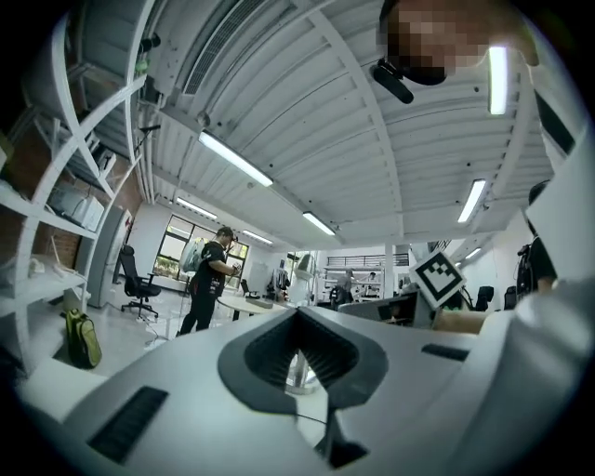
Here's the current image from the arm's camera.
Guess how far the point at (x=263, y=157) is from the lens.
around 208 centimeters
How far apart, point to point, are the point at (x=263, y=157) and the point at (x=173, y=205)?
around 396 centimeters
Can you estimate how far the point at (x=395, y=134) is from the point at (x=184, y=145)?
around 330 centimeters
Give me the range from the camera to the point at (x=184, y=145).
around 180 centimeters
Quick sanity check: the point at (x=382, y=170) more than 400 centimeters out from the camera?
no
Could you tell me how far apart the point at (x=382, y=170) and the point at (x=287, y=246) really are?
around 405 centimeters
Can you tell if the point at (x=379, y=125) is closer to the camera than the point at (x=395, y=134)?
yes
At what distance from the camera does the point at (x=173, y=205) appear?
around 372 centimeters
